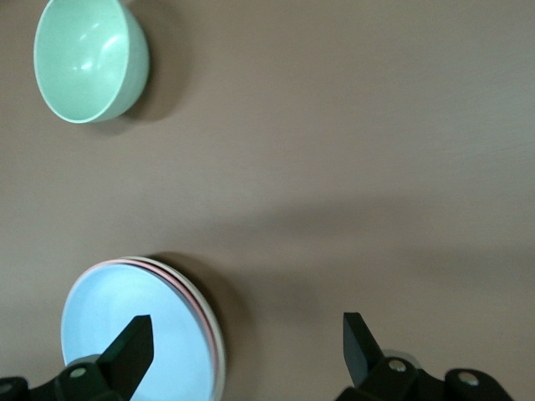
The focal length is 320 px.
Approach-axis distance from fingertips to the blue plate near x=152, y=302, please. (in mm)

169 mm.

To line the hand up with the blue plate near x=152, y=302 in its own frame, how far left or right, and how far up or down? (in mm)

110 mm to the left, then 66 mm down.

